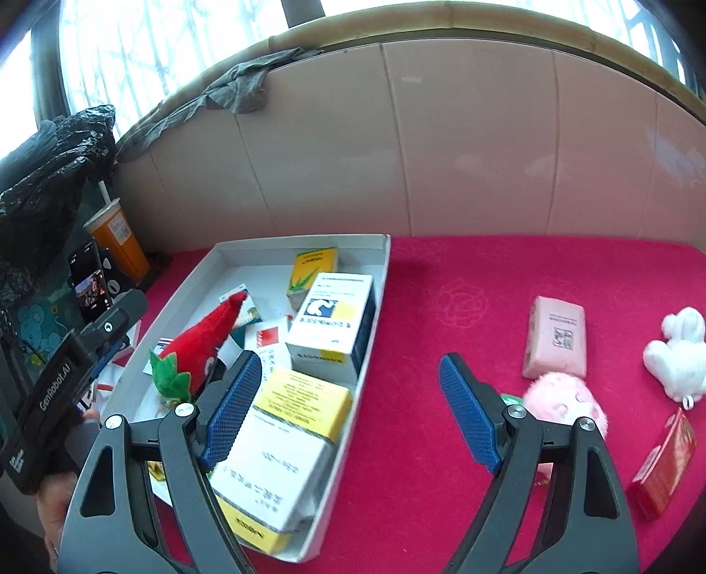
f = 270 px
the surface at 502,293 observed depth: 10 in.
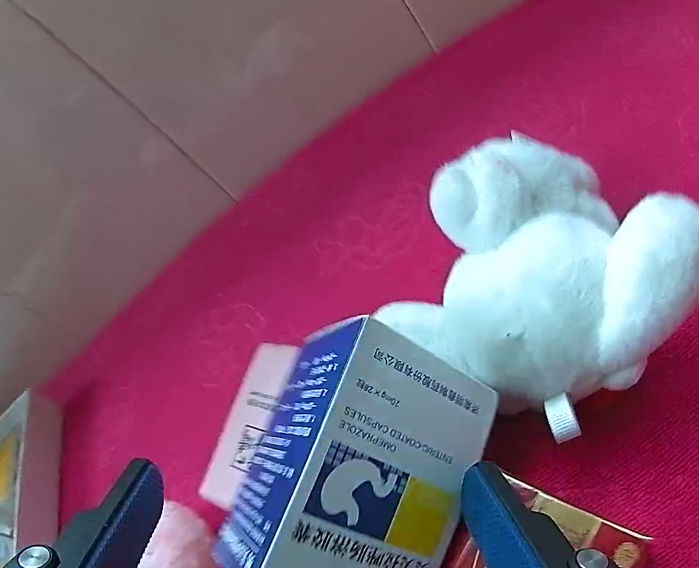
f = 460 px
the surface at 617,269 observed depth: 5 in.
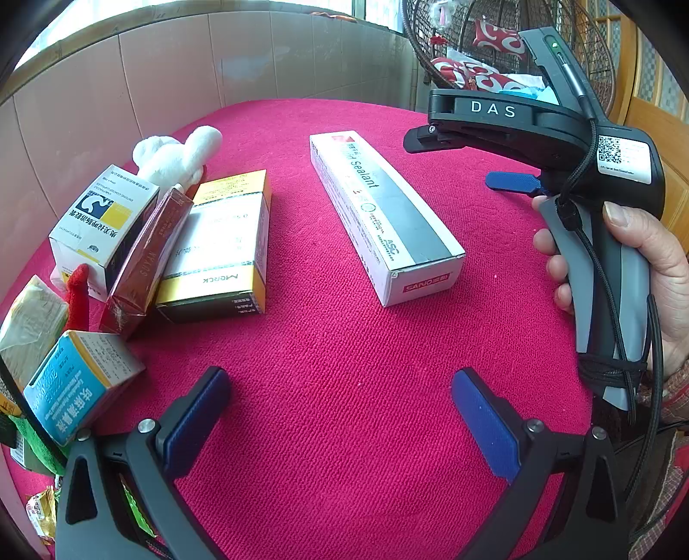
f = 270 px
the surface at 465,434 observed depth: 4 in.
